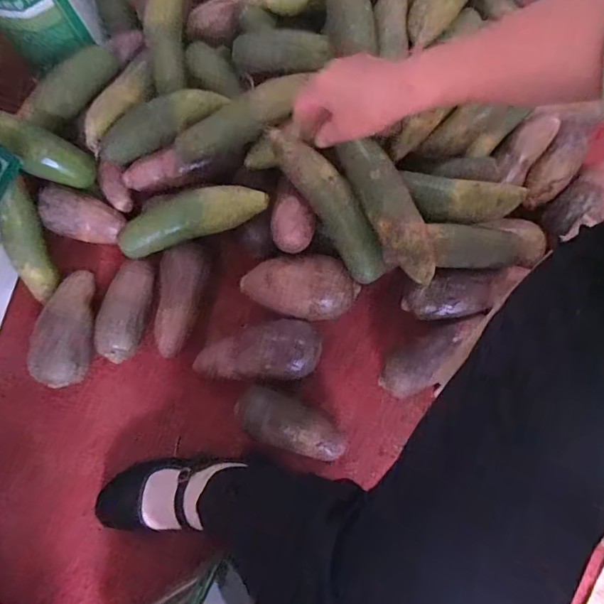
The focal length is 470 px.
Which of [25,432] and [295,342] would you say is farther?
[25,432]

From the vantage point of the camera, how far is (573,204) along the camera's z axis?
26.45 inches

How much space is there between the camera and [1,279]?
2.271 feet

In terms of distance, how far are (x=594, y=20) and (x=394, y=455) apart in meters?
0.530

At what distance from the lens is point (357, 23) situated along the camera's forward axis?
572 millimetres

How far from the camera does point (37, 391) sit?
2.293 ft

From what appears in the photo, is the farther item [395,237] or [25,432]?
[25,432]

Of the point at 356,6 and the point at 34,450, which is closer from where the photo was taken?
the point at 356,6

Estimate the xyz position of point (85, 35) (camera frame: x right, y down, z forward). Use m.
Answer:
(-0.337, -0.416, 0.725)

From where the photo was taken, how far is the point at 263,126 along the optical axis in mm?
622

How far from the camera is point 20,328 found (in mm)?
720

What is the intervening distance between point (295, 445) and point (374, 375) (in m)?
0.161

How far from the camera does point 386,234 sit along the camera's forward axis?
580 millimetres

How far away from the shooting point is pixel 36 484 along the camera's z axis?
66.0cm

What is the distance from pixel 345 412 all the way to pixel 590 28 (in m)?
0.510

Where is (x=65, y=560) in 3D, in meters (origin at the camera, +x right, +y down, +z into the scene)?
(-0.316, 0.344, 0.620)

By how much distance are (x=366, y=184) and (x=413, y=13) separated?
0.223 metres

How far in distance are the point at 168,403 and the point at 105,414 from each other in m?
0.100

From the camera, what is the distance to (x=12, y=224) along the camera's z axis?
0.632 meters

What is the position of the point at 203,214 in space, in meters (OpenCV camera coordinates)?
(-0.131, -0.115, 0.618)

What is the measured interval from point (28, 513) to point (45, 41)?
2.293ft
